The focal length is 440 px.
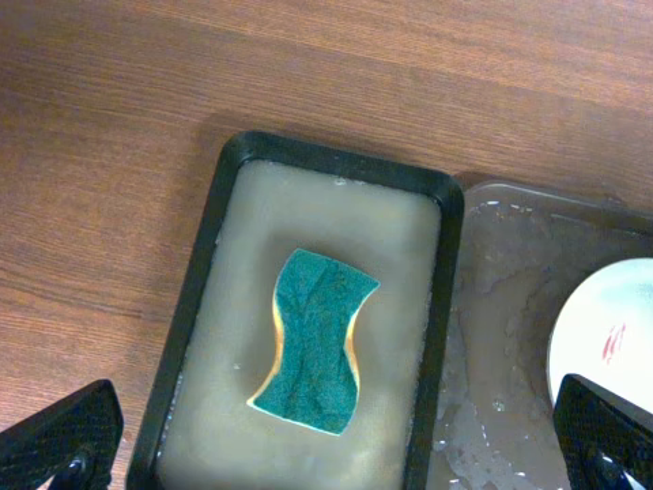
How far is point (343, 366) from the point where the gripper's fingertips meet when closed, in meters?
0.208

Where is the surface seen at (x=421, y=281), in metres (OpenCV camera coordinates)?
(0.076, 0.029, 0.353)

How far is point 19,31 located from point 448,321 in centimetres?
44.4

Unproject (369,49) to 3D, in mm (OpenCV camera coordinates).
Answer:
(41, -184, 415)

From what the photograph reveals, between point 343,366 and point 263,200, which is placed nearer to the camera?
point 343,366

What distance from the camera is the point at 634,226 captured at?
1.234ft

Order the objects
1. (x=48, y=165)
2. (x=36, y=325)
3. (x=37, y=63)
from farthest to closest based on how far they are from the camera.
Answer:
(x=37, y=63) → (x=48, y=165) → (x=36, y=325)

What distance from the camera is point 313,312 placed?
0.311 metres

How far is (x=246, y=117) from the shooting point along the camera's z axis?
0.389 metres

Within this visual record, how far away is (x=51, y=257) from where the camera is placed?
0.346 meters

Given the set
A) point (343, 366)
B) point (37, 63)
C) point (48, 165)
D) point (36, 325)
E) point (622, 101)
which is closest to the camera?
point (343, 366)

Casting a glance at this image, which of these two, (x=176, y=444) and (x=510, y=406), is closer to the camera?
(x=176, y=444)

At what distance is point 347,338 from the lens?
1.002 ft

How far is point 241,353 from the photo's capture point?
331 millimetres

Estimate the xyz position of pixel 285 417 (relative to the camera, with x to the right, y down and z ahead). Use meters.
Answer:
(-0.027, 0.111, 0.285)

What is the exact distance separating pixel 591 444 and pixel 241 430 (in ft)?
0.915

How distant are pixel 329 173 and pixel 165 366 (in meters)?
0.194

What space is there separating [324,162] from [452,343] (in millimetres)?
177

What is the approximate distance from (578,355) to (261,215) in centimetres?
27.7

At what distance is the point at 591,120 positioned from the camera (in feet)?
1.342

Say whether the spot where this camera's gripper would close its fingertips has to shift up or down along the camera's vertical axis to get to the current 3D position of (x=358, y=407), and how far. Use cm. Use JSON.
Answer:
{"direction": "down", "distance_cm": 8.6}

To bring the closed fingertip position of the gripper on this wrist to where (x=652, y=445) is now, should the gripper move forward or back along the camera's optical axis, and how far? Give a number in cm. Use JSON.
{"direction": "back", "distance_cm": 2.9}

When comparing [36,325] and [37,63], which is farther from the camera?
[37,63]

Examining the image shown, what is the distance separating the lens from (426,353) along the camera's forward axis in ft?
1.092

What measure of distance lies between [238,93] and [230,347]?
0.221m

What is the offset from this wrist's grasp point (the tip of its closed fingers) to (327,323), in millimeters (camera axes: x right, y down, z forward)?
(-2, 21, 213)

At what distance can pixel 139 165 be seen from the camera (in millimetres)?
371
